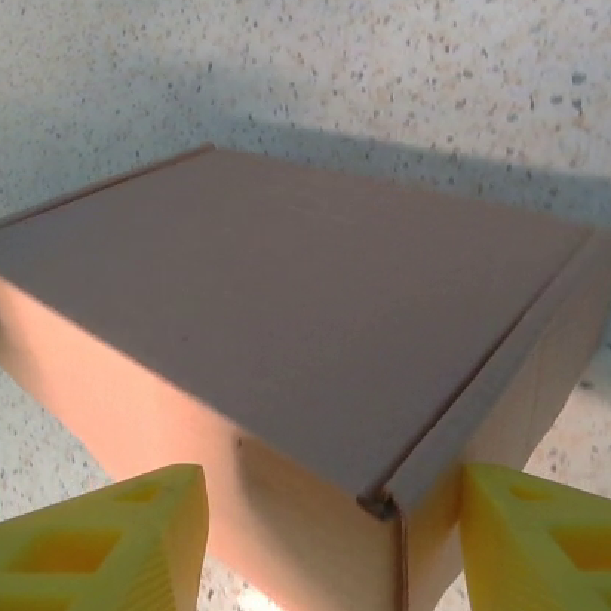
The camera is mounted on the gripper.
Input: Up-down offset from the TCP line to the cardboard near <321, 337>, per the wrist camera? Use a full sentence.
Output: The vertical component of the cardboard near <321, 337>'s offset from the gripper axis, in the wrist image, is 1.5 cm up.
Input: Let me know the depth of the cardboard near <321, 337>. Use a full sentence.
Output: The estimated depth of the cardboard near <321, 337> from the camera is 10.7 cm.
